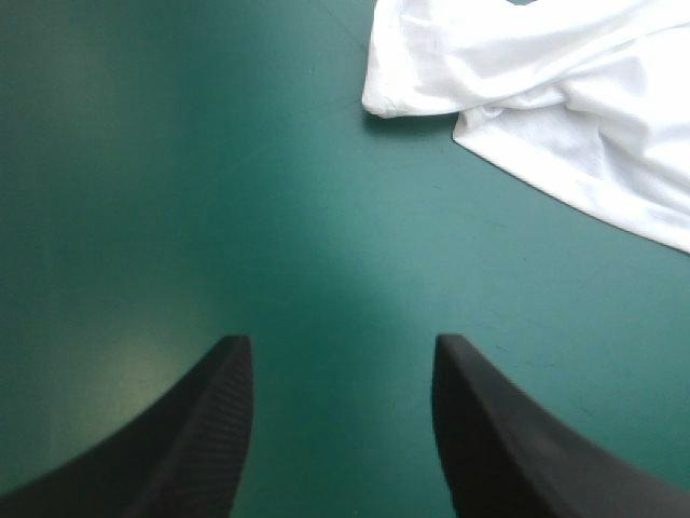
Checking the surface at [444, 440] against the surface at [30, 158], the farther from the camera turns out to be the surface at [30, 158].
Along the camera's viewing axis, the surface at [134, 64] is 0.353 meters out.
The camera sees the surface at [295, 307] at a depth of 0.329 meters.
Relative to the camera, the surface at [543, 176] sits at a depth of 0.332 meters.
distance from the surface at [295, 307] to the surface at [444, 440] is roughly 0.226 meters
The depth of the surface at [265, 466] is 0.319 meters.
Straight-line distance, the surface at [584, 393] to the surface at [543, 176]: 0.132 meters.
